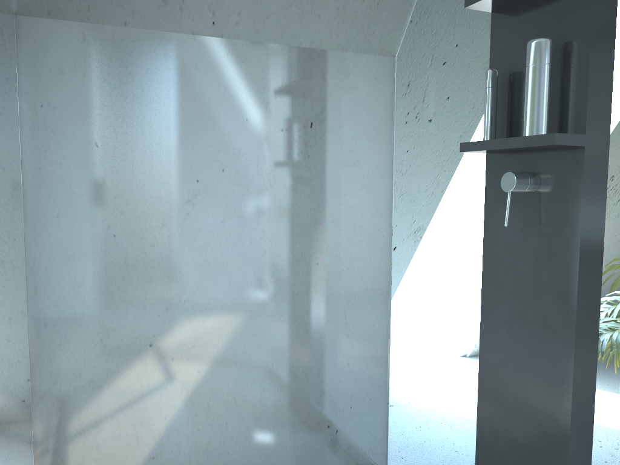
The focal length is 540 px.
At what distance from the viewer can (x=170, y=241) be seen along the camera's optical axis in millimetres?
1394

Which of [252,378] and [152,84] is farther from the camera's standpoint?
[252,378]

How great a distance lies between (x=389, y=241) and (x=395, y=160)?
25cm

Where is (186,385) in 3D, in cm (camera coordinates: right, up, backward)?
(-33, -41, -144)

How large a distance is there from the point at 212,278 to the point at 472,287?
26.5 inches

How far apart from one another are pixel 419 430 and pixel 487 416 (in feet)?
1.31

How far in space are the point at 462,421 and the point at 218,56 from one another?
3.70 ft

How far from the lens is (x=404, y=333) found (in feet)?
5.25

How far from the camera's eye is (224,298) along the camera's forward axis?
1.46 metres

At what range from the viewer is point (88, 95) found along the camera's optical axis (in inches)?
50.8

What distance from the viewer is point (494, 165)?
114cm

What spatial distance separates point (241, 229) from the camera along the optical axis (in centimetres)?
147

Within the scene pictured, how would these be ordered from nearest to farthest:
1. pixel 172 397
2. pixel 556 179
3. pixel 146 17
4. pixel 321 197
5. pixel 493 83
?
pixel 556 179
pixel 493 83
pixel 146 17
pixel 172 397
pixel 321 197

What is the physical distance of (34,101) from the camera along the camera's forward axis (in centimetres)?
125

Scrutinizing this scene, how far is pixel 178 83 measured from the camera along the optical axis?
4.49 feet

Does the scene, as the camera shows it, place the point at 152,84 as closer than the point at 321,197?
Yes

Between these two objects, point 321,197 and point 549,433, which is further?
point 321,197

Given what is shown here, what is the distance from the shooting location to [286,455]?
5.18 feet

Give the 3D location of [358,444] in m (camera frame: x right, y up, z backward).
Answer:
(0.15, -0.66, -1.67)

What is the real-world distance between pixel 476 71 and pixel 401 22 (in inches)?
14.3

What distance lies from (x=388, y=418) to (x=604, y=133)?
1106 millimetres

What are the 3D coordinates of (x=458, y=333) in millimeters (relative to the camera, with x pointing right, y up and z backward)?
(378, -258, -1364)

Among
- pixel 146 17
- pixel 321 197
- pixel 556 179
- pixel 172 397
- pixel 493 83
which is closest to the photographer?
pixel 556 179
